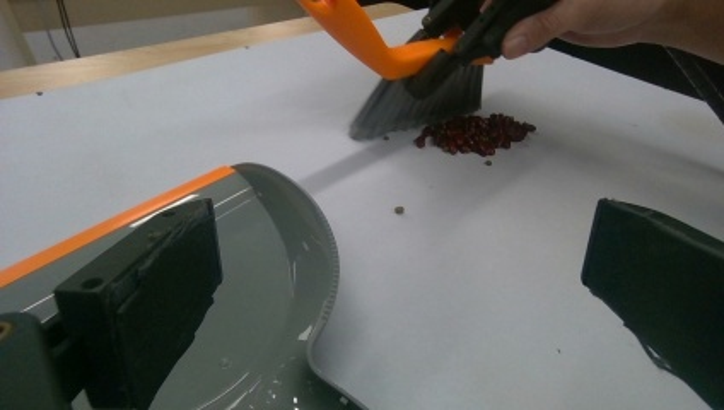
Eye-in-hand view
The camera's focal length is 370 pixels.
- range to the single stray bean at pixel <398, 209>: 257 mm
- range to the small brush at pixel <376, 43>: 242 mm
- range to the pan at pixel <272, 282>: 200 mm
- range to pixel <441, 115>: 346 mm
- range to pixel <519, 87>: 439 mm
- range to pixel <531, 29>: 253 mm
